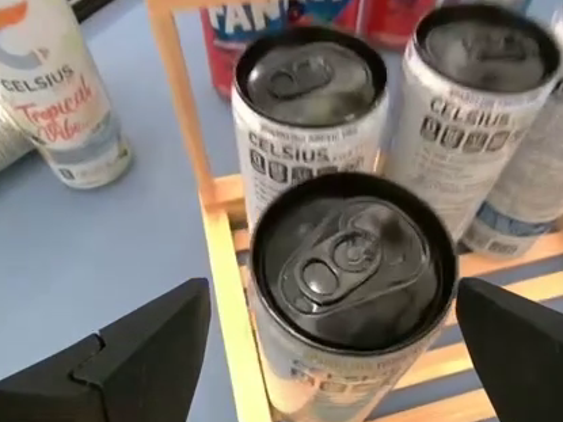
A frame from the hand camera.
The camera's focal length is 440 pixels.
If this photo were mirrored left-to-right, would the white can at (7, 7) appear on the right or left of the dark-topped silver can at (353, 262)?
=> right
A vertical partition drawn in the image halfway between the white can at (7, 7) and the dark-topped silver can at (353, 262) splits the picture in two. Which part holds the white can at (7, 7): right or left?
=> left
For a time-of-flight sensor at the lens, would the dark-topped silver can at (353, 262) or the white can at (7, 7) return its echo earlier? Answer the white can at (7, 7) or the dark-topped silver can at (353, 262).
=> the dark-topped silver can
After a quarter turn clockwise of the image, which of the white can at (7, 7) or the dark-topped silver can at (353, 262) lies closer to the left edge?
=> the dark-topped silver can
